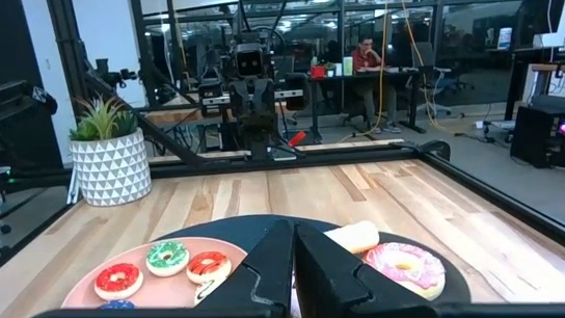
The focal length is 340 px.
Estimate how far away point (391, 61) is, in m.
4.136
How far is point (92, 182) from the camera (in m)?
0.602
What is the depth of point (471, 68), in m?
4.309
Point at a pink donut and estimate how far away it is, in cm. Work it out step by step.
Pixel: (404, 262)
Edge pixels: (376, 247), (443, 284)
Size in the image = √((443 - 376)² + (284 - 247)²) = 77 px
Real size ≈ 7.4 cm
Distance from the camera = focal length · real size / size in the image = 340 · 7.4 / 77 = 32.7 cm
